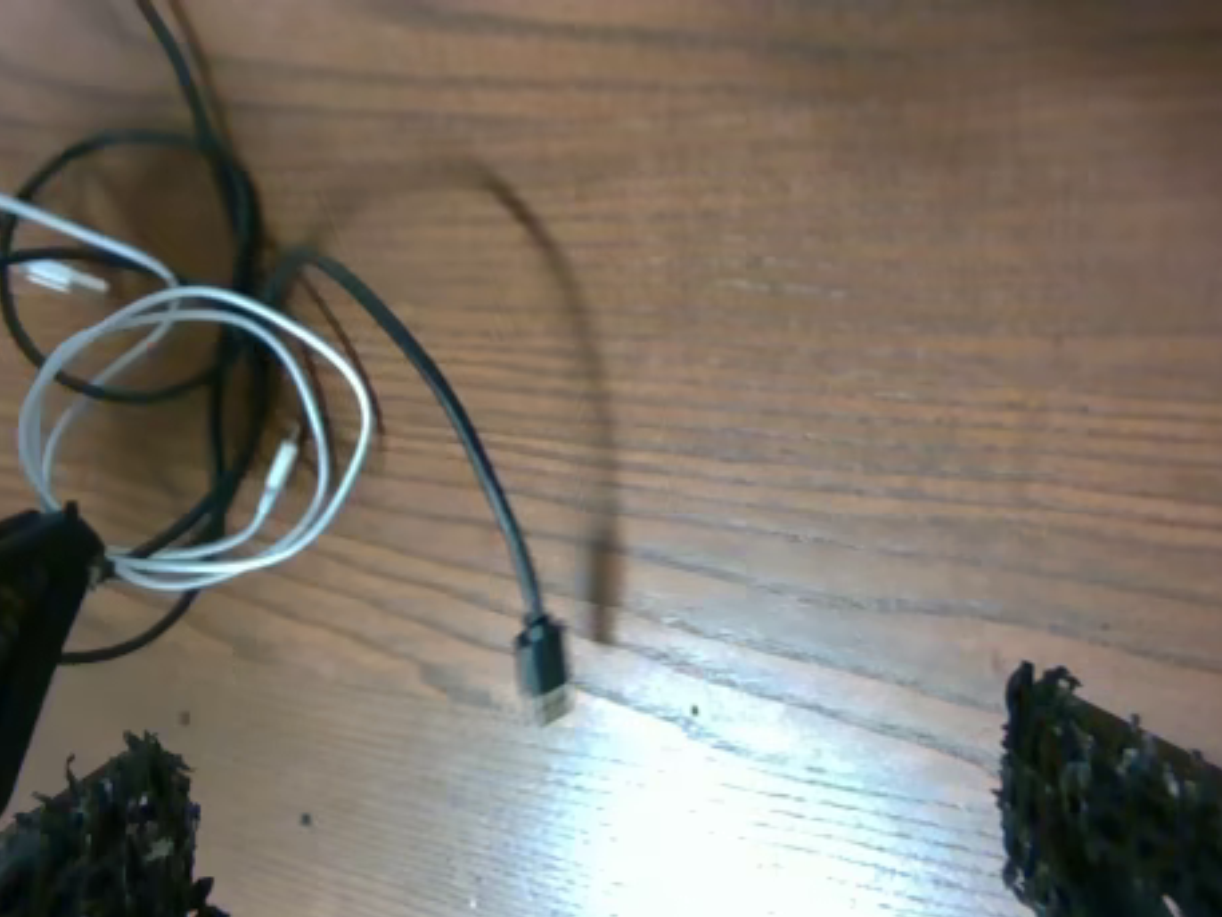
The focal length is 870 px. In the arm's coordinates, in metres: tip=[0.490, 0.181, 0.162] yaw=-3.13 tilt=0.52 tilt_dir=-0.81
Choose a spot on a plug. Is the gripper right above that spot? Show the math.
Plug: pixel (541, 664)
Where the gripper would land: (778, 568)
Gap right in the picture ≈ -0.073 m
Gap up in the picture ≈ -0.035 m
Picture right, in the arm's axes = (cos(yaw), sin(yaw)) = (cos(-3.13), sin(-3.13)) = (-1.000, -0.012)
Picture up, in the arm's axes = (-sin(yaw), cos(yaw)) = (0.012, -1.000)
Move = gap right · picture right + gap up · picture up = -0.073 · (-1.000, -0.012) + (-0.035) · (0.012, -1.000) = (0.073, 0.036) m
New position = tip + move = (0.490, 0.181) + (0.073, 0.036) = (0.563, 0.217) m
Length of the move = √(0.073² + 0.036²) = 0.081 m
Lined up (within 0.02 m)? 0.081 ≥ 0.02, so no
